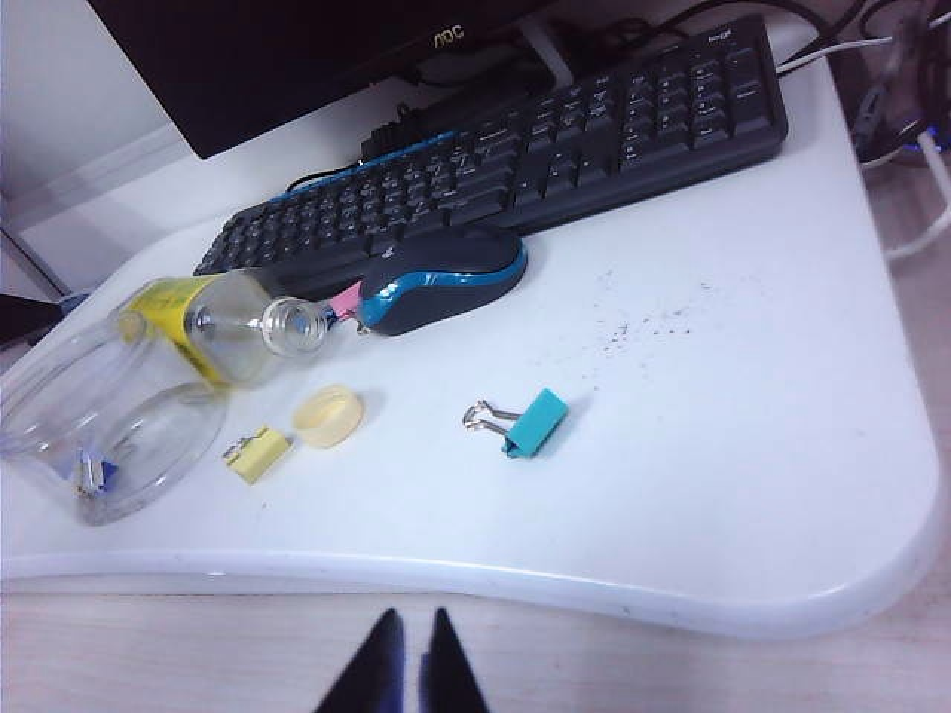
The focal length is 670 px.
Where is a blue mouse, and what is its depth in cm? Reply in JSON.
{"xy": [443, 274], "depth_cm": 34.3}
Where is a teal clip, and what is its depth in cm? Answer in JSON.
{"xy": [532, 427], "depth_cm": 24.6}
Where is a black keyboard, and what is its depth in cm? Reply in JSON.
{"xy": [672, 119], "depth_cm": 36.4}
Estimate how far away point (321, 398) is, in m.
0.329
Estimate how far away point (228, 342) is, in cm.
37.6
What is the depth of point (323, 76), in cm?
51.4
